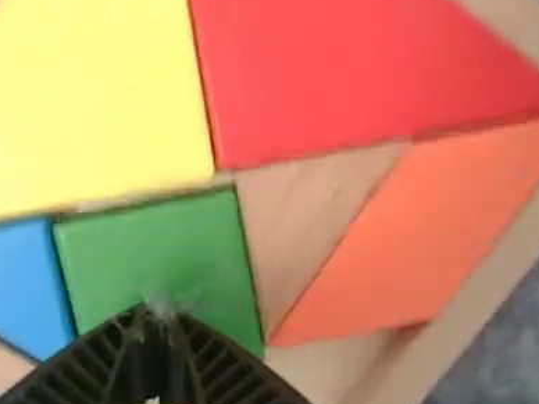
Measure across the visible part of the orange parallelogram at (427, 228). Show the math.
Physical size ≈ 2.6 cm
Endpoints: (377, 191), (477, 266)
Size in pixels = √((477 − 377)² + (266 − 191)²) = 125 px
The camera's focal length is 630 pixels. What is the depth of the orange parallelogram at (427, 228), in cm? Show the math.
Distance from the camera = focal length × physical size / size in pixels = 630 × 2.6 / 125 = 13.1 cm
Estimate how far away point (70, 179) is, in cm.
11.8
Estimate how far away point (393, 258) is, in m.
0.123
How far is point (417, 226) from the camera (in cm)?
12.2
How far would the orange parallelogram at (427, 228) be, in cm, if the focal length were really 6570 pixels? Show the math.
Distance from the camera = focal length × physical size / size in pixels = 6570 × 2.6 / 125 = 136.7 cm
